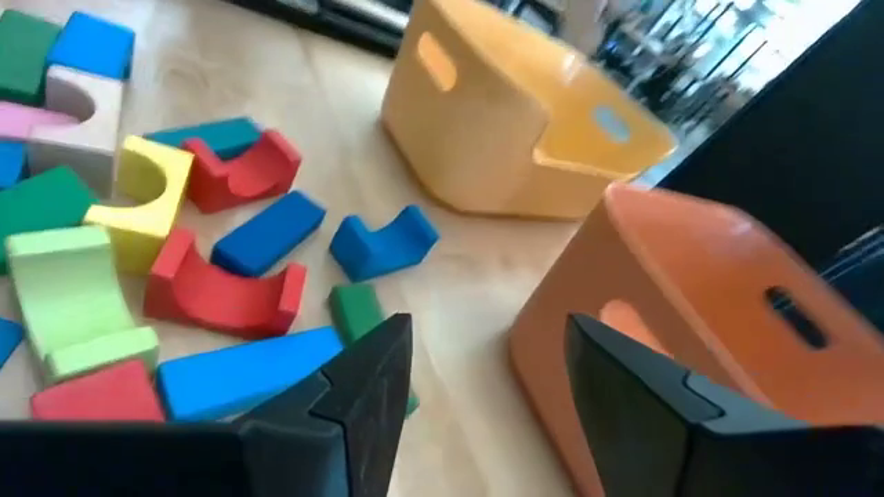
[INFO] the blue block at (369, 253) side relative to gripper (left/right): Left
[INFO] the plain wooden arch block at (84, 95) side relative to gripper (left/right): Left
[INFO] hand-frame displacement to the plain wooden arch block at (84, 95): 0.189 m left, 0.049 m up and 0.136 m forward
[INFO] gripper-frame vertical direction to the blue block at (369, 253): Down
